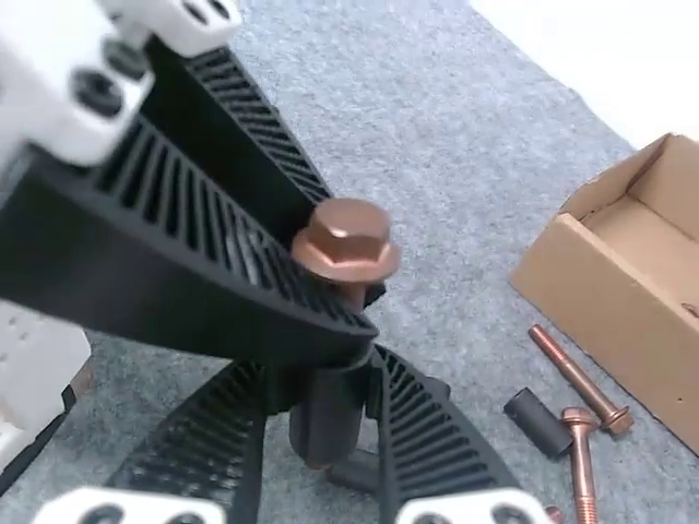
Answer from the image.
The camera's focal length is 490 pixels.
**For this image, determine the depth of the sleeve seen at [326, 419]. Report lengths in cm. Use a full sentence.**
The sleeve seen at [326, 419] has a depth from the camera of 12.3 centimetres.

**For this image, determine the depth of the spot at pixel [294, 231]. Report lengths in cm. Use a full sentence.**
The spot at pixel [294, 231] has a depth from the camera of 11.1 centimetres.

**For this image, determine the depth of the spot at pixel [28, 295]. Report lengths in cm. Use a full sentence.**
The spot at pixel [28, 295] has a depth from the camera of 5.7 centimetres.

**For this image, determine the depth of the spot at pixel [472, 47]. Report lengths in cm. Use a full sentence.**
The spot at pixel [472, 47] has a depth from the camera of 52.9 centimetres.

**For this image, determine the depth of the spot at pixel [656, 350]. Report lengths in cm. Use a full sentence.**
The spot at pixel [656, 350] has a depth from the camera of 27.5 centimetres.

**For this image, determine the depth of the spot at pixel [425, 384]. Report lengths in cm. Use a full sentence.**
The spot at pixel [425, 384] has a depth from the camera of 10.8 centimetres.

